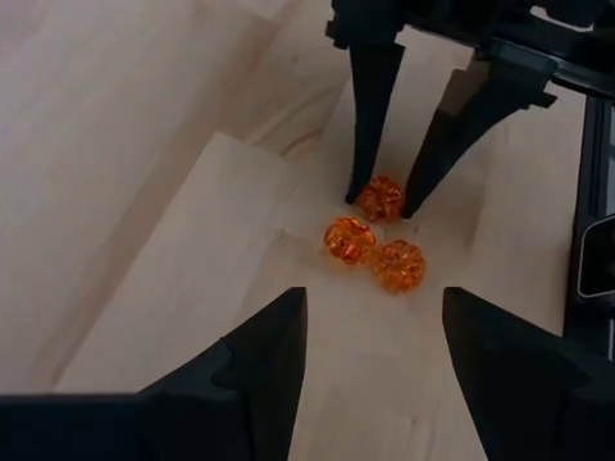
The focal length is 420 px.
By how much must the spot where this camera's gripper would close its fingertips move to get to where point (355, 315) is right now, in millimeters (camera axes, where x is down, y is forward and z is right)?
(18, 74, 2)

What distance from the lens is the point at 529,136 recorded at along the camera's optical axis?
24.4 cm

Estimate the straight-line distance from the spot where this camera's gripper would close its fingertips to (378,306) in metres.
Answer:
0.080

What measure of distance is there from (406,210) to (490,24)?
3.43 inches

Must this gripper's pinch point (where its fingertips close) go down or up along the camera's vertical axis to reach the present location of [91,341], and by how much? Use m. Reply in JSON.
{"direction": "down", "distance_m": 0.021}

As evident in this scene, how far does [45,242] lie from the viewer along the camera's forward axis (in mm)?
171

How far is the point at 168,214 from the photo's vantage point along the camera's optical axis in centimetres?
18.4

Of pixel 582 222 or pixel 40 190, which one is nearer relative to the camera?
pixel 40 190

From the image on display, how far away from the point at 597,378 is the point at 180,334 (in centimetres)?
14.5

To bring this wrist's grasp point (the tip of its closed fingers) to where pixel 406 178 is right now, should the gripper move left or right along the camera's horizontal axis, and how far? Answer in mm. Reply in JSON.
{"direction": "right", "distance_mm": 33}

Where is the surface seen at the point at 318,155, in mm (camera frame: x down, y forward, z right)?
(-38, 209, 6)

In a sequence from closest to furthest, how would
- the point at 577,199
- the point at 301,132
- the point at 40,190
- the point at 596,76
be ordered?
the point at 596,76 < the point at 40,190 < the point at 301,132 < the point at 577,199

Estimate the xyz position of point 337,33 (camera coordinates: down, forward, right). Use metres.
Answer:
(-0.077, 0.163, 0.012)

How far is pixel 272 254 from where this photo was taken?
0.609 ft

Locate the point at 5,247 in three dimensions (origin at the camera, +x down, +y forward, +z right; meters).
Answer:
(0.007, 0.168, -0.115)

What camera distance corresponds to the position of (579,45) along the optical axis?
0.155 metres

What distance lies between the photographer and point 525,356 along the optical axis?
65mm

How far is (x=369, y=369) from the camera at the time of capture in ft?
0.573

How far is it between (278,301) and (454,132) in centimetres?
12.3

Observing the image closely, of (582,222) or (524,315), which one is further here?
(582,222)

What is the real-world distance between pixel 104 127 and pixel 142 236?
5.6 centimetres

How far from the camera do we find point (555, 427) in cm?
5.7

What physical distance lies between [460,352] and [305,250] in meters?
0.107

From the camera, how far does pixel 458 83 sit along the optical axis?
19.0 cm

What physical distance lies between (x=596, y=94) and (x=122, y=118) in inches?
7.98

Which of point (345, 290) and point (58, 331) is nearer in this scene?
point (58, 331)

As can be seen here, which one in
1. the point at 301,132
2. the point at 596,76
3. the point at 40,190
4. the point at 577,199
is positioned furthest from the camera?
the point at 577,199
